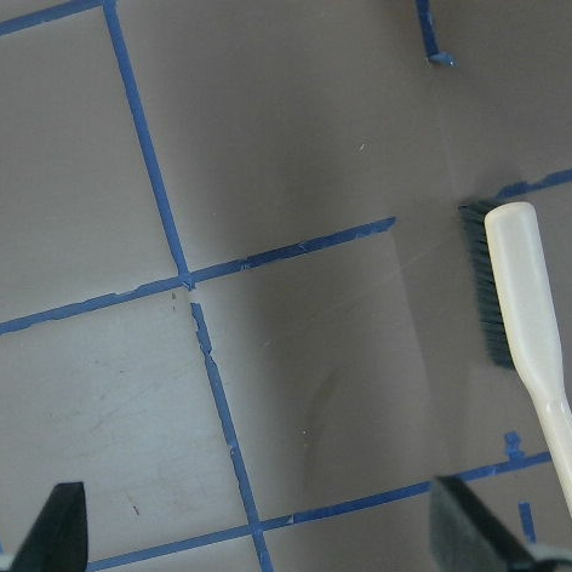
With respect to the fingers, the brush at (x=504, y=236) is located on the right.
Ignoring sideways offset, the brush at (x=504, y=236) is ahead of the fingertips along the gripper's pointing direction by 10.7 inches.
